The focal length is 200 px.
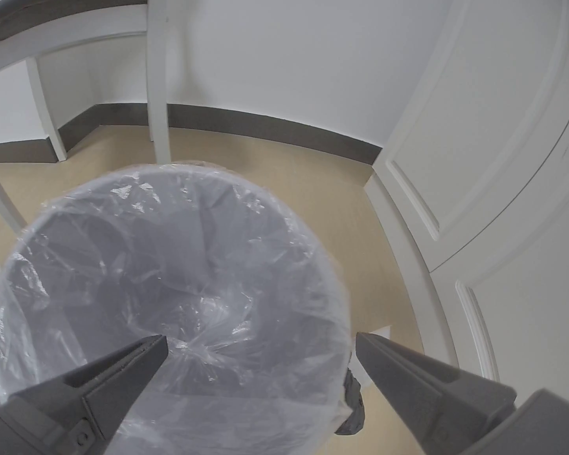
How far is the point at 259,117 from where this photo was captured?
70.2 cm

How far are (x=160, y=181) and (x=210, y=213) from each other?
2.05 inches

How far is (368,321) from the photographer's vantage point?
383 millimetres

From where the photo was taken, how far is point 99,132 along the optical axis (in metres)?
0.553

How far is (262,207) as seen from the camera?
16.0cm

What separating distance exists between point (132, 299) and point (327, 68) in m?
0.802

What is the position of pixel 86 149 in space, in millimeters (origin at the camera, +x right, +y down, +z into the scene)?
(-667, -282, 476)

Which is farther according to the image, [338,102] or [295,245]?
[338,102]

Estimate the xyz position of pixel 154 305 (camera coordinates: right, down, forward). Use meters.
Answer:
(-0.141, 0.085, 0.185)

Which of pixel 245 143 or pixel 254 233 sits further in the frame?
pixel 245 143

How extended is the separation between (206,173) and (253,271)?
0.094 m

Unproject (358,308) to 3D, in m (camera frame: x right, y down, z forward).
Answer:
(0.157, 0.166, 0.398)

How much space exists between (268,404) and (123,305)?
16.4 cm

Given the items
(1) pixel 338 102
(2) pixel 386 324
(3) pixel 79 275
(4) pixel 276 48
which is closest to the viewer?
(3) pixel 79 275

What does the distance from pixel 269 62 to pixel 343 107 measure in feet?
1.018

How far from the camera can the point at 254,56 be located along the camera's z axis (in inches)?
21.24

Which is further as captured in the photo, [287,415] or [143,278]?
[143,278]

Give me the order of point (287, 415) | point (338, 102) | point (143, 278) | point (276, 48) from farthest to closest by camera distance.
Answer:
point (338, 102) > point (276, 48) > point (143, 278) > point (287, 415)

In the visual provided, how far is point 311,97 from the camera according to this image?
2.175 ft

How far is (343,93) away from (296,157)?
11.58 inches

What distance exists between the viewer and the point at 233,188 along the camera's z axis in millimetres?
162

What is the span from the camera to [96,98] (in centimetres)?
50.4

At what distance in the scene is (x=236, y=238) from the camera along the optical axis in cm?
17.6
